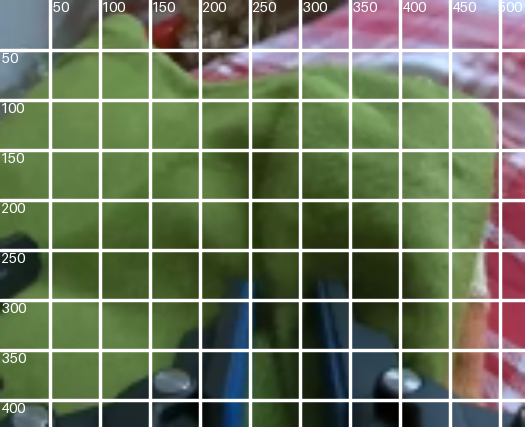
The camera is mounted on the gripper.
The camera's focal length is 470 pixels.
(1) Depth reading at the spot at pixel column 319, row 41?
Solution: It's 11 in away.
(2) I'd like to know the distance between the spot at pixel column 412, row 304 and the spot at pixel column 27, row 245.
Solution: They're about 4 in apart.
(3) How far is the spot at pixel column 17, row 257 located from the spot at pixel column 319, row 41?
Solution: Roughly 9 in in a straight line.
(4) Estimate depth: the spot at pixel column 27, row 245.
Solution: I'd say 5 in.
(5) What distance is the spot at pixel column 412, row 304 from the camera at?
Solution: Depth: 4 in.
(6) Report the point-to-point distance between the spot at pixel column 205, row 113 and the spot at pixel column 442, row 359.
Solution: Looks like 5 in.
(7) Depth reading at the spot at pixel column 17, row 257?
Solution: Close to 5 in.
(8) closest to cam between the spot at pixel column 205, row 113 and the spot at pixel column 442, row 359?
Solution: Should be the spot at pixel column 442, row 359.
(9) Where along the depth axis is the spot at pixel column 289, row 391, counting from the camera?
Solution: It's about 4 in away.
